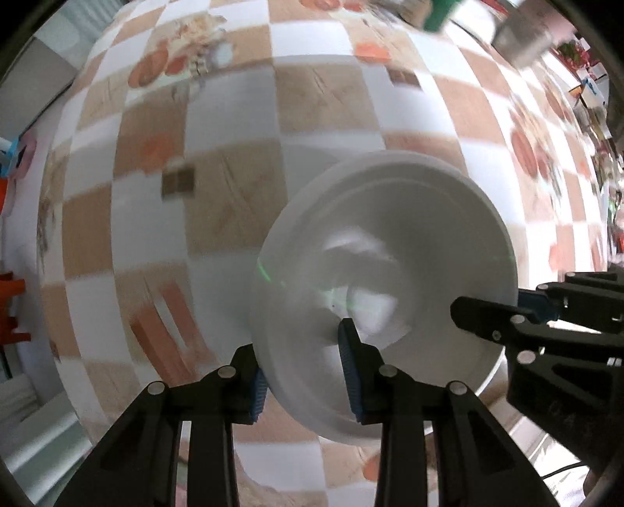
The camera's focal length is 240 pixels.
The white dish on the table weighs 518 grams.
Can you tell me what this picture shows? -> Black robotic gripper jaws reach around a white bowl-like dish on a table covered with a beige and white checkered cloth.
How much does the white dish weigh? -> 518 grams
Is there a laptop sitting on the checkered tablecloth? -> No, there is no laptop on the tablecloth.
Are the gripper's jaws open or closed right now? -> The gripper is open, with its black jaws spread apart.
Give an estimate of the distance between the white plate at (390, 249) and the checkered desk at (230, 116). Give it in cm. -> about 13.2 centimeters
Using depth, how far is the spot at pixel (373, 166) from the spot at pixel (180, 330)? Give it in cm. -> about 14.6 centimeters
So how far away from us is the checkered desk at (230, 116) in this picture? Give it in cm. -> about 13.0 centimeters
